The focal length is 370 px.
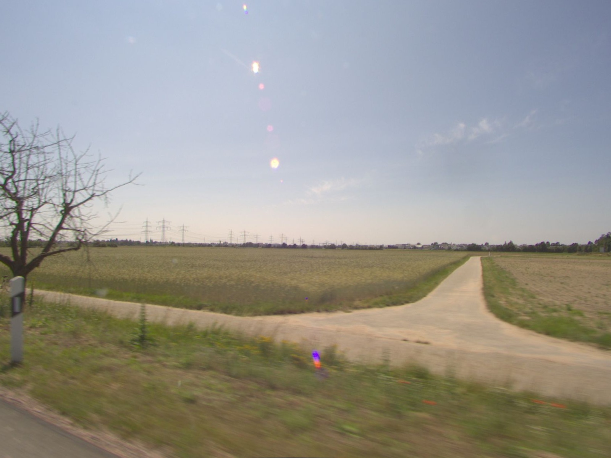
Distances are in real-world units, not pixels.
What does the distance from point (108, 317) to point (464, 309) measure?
13628mm

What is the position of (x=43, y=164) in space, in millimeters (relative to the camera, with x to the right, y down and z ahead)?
(-8178, -1932, 11408)

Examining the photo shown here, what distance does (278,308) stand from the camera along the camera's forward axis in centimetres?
1430

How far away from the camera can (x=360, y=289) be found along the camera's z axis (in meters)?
17.5

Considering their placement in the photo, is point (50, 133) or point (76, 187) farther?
point (76, 187)

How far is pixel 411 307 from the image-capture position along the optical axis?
1637cm

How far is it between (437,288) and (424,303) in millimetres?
6990

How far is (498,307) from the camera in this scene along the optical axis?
15.8 m

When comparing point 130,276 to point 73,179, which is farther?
point 130,276

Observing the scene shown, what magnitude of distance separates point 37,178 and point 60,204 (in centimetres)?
248

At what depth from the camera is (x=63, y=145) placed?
11288 mm

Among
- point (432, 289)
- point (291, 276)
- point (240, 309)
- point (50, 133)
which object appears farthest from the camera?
point (432, 289)

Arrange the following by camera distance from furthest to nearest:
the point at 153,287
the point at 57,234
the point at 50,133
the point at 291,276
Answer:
1. the point at 291,276
2. the point at 153,287
3. the point at 57,234
4. the point at 50,133

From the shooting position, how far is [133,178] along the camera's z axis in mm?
11631

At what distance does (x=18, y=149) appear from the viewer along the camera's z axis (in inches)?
404

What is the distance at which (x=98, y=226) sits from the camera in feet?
38.7

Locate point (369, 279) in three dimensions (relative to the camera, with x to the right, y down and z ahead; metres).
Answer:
(3.16, 2.41, 18.81)

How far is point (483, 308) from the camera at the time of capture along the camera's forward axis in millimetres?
16467

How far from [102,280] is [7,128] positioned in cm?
1199

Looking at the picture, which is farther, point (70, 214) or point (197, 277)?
point (197, 277)

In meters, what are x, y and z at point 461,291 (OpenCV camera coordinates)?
(9.41, 3.62, 22.93)

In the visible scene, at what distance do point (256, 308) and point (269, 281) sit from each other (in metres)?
2.44

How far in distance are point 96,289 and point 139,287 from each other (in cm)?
244
